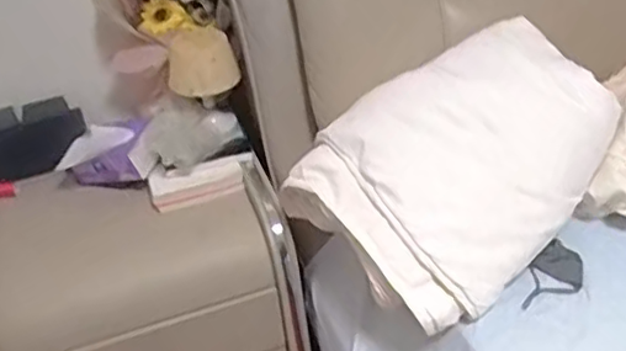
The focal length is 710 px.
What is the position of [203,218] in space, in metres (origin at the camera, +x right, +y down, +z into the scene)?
(-0.170, 0.067, 1.112)

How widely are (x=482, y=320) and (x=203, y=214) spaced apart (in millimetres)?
470

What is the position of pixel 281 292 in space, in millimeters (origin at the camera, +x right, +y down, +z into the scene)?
(-47, 177, 1075)

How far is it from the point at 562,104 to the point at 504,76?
0.264 feet

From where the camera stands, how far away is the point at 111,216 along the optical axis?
1.132m

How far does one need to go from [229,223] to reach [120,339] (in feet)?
0.753

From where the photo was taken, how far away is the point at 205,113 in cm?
111.2

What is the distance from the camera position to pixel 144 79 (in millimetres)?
1162

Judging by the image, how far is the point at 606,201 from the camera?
927 mm

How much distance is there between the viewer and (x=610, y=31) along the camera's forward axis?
1.186 m

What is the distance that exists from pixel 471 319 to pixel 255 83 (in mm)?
482

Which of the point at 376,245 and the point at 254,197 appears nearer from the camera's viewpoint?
the point at 376,245

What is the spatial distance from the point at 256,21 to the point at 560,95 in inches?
17.00

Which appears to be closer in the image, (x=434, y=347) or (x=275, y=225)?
(x=434, y=347)

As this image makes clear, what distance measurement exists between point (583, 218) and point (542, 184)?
11.4cm

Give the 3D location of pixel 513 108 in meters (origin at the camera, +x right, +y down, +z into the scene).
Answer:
(0.253, -0.084, 0.892)

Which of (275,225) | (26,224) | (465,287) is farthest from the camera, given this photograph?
(26,224)

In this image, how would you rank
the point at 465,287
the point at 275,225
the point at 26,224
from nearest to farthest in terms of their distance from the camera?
the point at 465,287 → the point at 275,225 → the point at 26,224

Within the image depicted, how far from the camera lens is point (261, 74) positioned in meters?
1.085

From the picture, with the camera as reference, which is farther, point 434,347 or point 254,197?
point 254,197

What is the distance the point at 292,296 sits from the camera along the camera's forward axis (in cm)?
109.3

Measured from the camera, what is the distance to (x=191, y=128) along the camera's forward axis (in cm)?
110.3

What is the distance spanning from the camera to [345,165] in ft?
2.957
